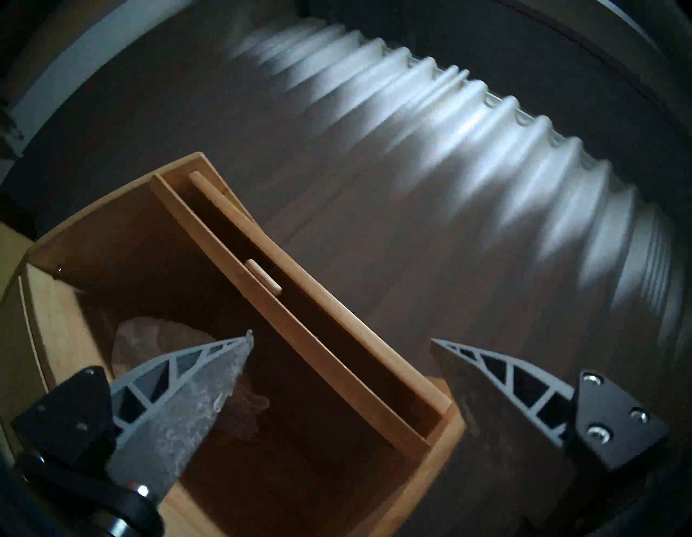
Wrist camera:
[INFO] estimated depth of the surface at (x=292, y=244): 1.183 m.
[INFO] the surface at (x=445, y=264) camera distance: 1.138 m.
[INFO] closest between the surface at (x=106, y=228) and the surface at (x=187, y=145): The surface at (x=106, y=228).
